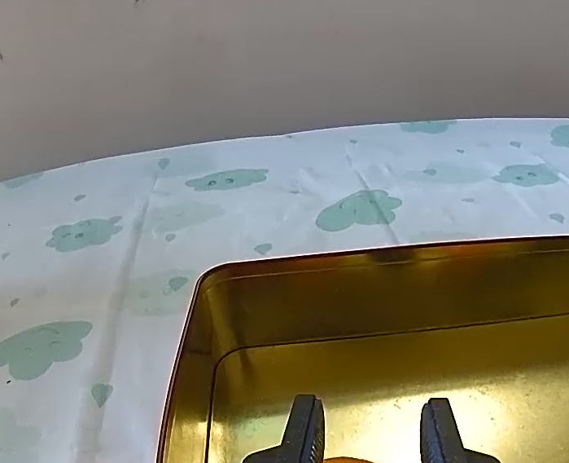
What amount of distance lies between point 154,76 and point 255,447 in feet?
1.615

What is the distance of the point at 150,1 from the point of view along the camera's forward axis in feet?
1.742

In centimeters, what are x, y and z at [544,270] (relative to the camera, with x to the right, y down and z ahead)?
(12.2, 1.7, 21.4)

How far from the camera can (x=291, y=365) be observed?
0.736 feet

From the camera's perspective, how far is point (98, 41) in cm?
54.7

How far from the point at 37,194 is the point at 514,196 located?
421 millimetres

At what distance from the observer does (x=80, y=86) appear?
570mm

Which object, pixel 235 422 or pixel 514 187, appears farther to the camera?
pixel 514 187

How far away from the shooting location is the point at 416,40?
56.5 cm

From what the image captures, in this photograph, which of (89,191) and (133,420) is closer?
(133,420)

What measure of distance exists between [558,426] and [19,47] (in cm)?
66.0

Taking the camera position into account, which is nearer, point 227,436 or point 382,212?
point 227,436

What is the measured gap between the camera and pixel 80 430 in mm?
203

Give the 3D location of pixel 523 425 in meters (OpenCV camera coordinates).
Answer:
(0.097, 0.080, 0.178)

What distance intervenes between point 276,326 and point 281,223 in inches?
4.96

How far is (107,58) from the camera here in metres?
0.557

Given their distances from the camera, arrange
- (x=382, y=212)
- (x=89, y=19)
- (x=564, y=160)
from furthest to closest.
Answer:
(x=89, y=19) > (x=564, y=160) > (x=382, y=212)

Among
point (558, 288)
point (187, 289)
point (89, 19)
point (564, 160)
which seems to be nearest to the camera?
point (558, 288)

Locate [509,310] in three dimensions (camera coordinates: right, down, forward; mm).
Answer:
(110, 38, 227)

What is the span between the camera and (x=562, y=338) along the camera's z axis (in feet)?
0.705

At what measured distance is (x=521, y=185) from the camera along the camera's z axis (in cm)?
36.9

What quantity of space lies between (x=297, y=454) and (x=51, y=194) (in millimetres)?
414

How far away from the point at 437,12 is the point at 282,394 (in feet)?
1.680
